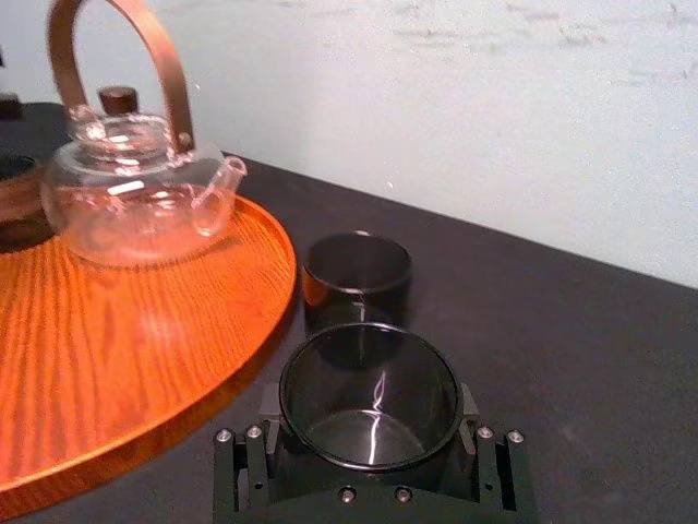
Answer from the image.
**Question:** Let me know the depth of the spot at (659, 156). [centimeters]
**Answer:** around 32.9 cm

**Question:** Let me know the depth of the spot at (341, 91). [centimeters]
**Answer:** around 45.2 cm

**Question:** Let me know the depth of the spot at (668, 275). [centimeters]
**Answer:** around 36.1 cm

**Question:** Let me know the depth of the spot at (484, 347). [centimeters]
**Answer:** around 28.0 cm

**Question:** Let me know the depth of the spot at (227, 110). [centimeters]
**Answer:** around 55.4 cm

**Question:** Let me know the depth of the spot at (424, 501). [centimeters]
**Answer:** around 11.9 cm

